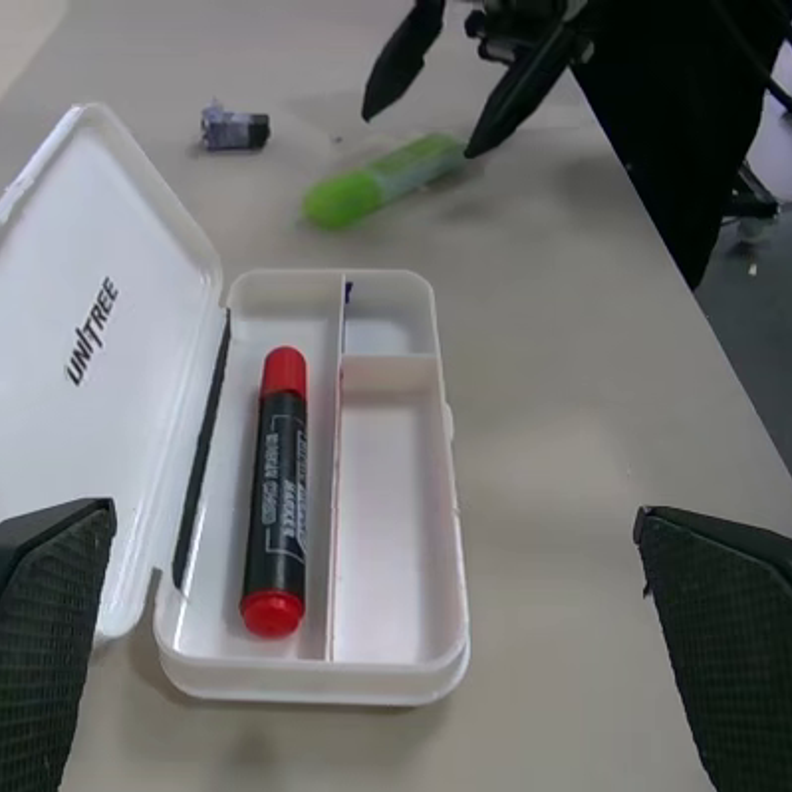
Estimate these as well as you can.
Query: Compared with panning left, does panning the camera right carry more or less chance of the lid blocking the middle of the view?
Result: less
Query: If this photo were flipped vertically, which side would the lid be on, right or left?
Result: left
